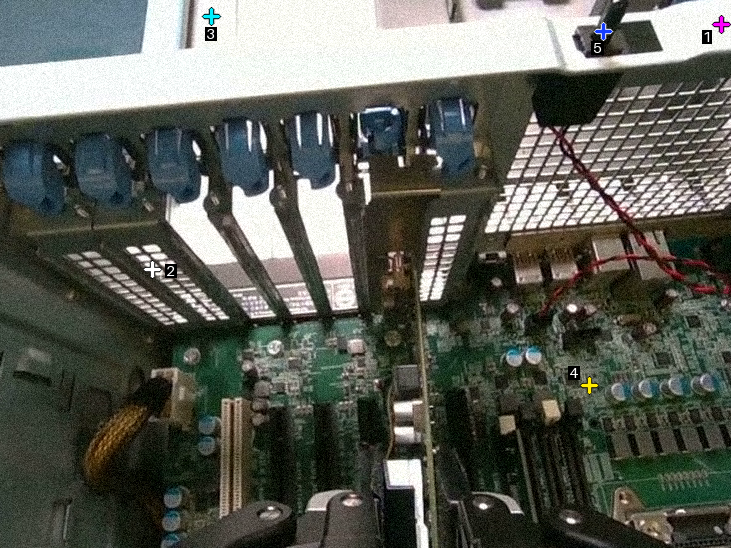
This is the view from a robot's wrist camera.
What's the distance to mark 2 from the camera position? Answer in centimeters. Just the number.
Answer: 17.5
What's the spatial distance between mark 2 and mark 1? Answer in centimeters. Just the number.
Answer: 18.1
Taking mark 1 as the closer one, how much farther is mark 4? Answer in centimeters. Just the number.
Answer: 11.5
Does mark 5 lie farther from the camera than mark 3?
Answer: no
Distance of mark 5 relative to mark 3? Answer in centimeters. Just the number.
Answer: 31.7
